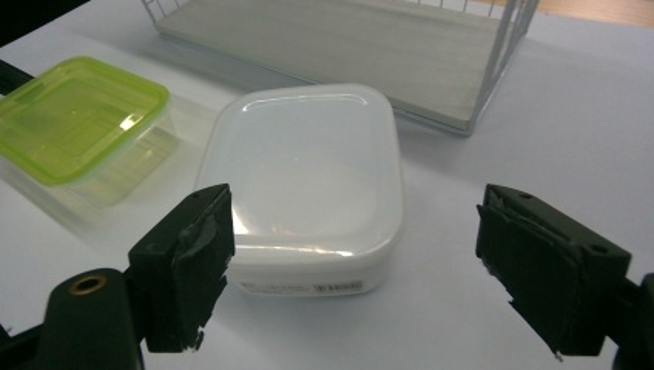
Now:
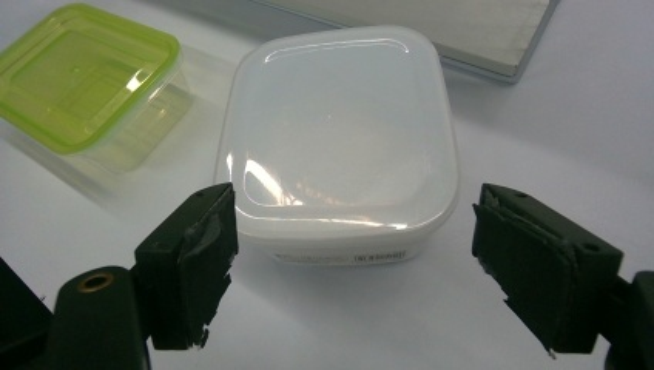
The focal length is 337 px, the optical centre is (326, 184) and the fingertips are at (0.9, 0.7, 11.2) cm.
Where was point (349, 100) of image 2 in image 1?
[314, 145]
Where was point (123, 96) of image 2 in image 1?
[112, 136]
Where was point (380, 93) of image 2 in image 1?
[341, 139]
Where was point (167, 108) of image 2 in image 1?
[153, 149]
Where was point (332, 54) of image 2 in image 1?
[302, 106]
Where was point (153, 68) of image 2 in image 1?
[143, 113]
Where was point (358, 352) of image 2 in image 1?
out of view
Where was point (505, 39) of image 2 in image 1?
[458, 98]
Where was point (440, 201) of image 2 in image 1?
[387, 231]
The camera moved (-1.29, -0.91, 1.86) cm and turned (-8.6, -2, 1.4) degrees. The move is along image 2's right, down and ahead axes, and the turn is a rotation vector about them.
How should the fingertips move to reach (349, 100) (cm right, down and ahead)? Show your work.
In image 1: (314, 145)
Lens distortion: small
With the camera's turn undone = (314, 145) rotated by (8.6, 2, -1.4) degrees = (324, 93)
Disparity in x = 324 - 349 = -25 px
Pixels from centre = 324 - 326 = -2 px
Depth = (focal length · move right - pixels from centre · move ahead) / disparity = (337 · (-1.29) - (-2) · 1.86) / (-25) = (-434.73 - (-3.72)) / (-25) = -431.01 / (-25) = 17.2 cm
Right of the camera = (x - centre x) · depth / focal length = (349 - 326) · 17.2 / 337 = 1.2 cm
Down from the camera = (y - centre y) · depth / focal length = (100 - 184) · 17.2 / 337 = -4.3 cm
From the fingertips = (right, down, depth) - fingertips = (1.2, -4.3, 17.2) - (0.9, 0.7, 11.2) = (0.3, -5.0, 6.0) cm
Between the fingers? no
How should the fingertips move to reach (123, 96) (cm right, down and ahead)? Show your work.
In image 1: (112, 136)
Lens distortion: small
With the camera's turn undone = (112, 136) rotated by (8.6, 2, -1.4) degrees = (120, 90)
Disparity in y = 90 - 96 = -6 px, too small to triangulate
Estimated depth ≈ 22.0 cm
Right of the camera ≈ -13.4 cm
Down from the camera ≈ -5.8 cm
From the fingertips = (right, down, depth) - fingertips = (-13.4, -5.8, 22.0) - (0.9, 0.7, 11.2) = (-14.3, -6.5, 10.8) cm
Between the fingers? no
